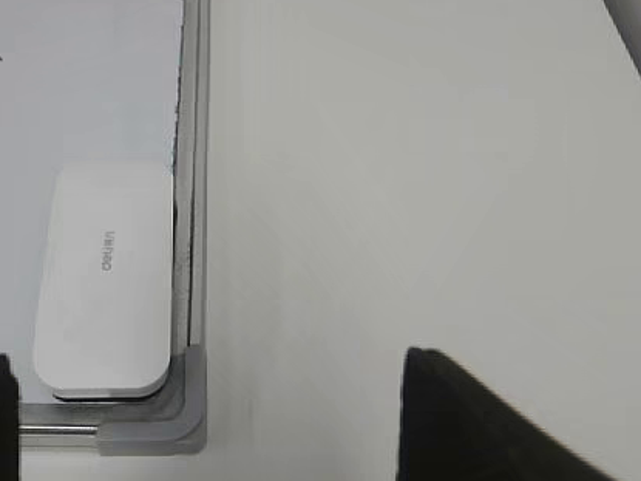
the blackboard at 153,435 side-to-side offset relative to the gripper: Left by 22 mm.
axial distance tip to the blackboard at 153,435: 175 mm.
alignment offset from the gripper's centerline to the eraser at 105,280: Left by 47 mm, down by 99 mm.
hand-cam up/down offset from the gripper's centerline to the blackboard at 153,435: Down by 144 mm.
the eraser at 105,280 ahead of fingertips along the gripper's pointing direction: 240 mm.
